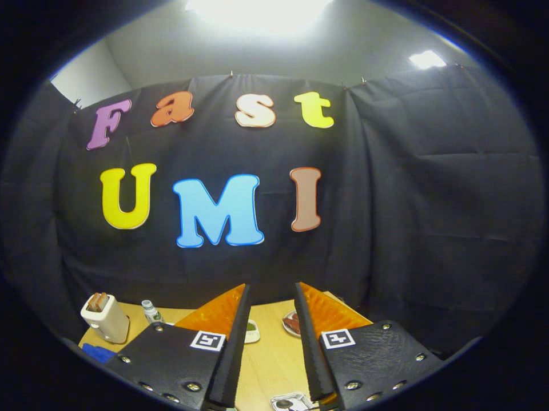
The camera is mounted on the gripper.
The small bottle seen at 151,311 has a depth from the camera of 407 millimeters.
Behind the surface at 149,153, at a greater camera distance, sits the surface at 363,144, by 214 millimeters.
From the viewpoint of this photo, the surface at 130,235 is 601 millimeters away.
The surface at 402,139 is at a depth of 663 millimeters.
The Euclidean distance from the surface at 378,204 to the small bottle seen at 151,311 measures 1065 millimeters.
The distance separating the surface at 391,162 and the surface at 402,139 is roughly 143 millimeters.
The estimated distance from the surface at 149,153 to the surface at 363,144 is 1009 millimeters.
Taking depth into account, the surface at 251,170 and the surface at 130,235 are 608 millimeters apart.
